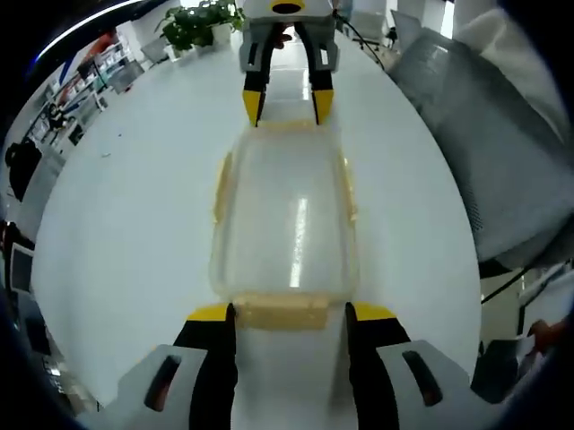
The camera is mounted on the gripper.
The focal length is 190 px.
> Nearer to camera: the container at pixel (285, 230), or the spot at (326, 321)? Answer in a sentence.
Between the container at pixel (285, 230) and the spot at (326, 321), the one more in the foreground is the spot at (326, 321).
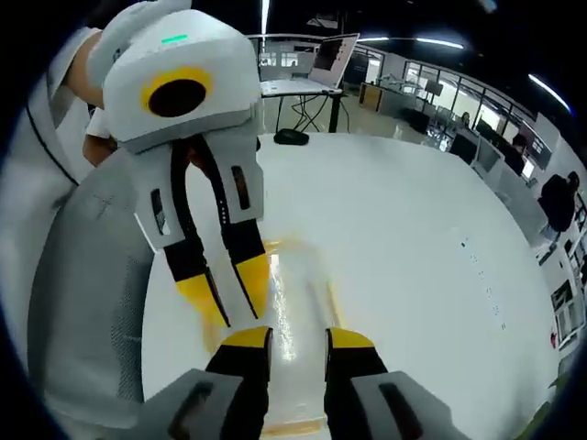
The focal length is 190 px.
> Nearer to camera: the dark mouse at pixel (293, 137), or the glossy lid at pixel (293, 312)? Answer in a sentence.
Between the dark mouse at pixel (293, 137) and the glossy lid at pixel (293, 312), the one more in the foreground is the glossy lid.
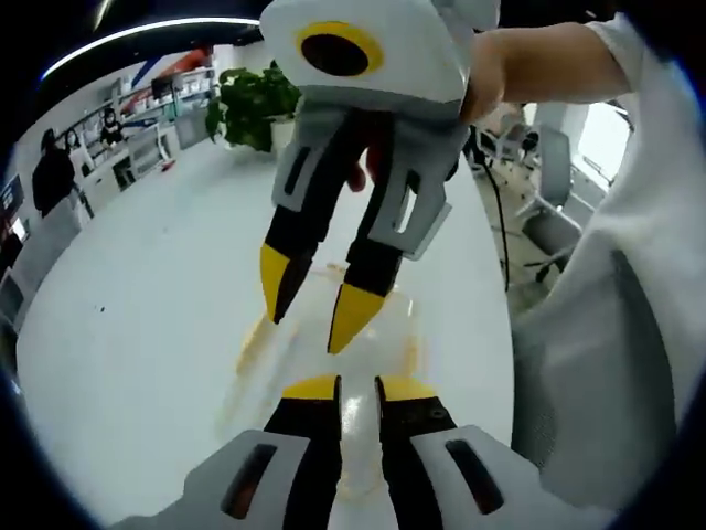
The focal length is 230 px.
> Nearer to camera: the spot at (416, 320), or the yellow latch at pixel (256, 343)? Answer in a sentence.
Between the spot at (416, 320) and the yellow latch at pixel (256, 343), the one more in the foreground is the yellow latch at pixel (256, 343).
